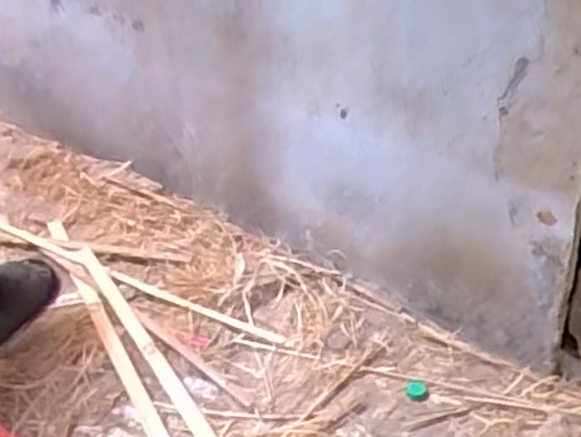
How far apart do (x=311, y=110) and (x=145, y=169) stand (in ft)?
1.968

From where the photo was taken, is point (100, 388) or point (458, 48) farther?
point (100, 388)

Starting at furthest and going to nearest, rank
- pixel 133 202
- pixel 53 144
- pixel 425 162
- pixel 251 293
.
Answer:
pixel 53 144 > pixel 133 202 > pixel 251 293 > pixel 425 162

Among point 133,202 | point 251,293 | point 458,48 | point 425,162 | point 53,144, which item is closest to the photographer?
point 458,48

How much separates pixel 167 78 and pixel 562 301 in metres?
0.895

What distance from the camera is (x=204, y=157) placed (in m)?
1.578

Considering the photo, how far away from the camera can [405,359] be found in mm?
1233

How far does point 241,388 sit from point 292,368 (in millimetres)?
92

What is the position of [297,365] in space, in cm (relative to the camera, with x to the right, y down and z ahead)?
(1.2, 24.5, 124.7)

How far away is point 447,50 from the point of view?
3.465 ft

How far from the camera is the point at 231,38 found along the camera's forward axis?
1.323 m

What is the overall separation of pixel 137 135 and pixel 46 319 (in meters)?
0.493

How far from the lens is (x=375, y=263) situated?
1332 millimetres

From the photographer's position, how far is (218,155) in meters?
1.547

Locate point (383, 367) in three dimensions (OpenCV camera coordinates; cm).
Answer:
(15.3, 24.4, 122.2)

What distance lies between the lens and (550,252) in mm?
1052

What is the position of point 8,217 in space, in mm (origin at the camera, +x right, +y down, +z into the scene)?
(-641, -3, 1708)

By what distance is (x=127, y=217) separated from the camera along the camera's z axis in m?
1.648

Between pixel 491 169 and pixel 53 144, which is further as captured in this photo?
pixel 53 144

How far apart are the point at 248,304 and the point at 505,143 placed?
568mm

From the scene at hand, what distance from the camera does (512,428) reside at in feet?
3.576

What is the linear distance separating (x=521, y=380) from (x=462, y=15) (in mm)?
568

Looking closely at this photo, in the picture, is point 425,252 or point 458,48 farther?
point 425,252
